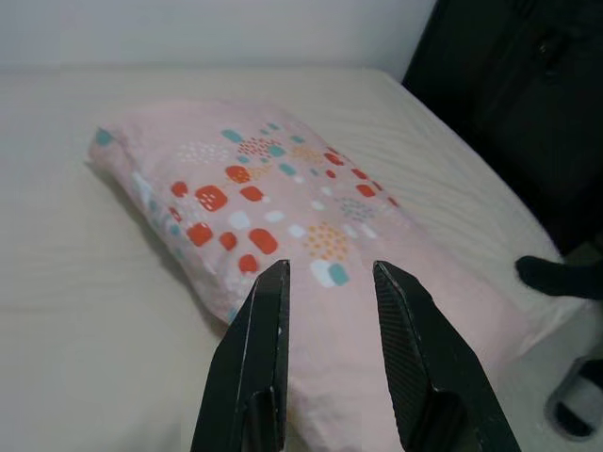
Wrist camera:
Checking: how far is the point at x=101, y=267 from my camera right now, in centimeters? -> roughly 50.7 centimeters
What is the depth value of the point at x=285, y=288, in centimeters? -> roughly 9.3 centimeters
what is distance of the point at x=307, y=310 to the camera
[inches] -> roughly 15.9 inches
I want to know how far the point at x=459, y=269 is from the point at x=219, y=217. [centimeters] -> roughly 33.2 centimeters
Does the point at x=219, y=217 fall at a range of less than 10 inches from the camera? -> nope
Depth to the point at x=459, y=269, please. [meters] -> roughly 0.527 meters
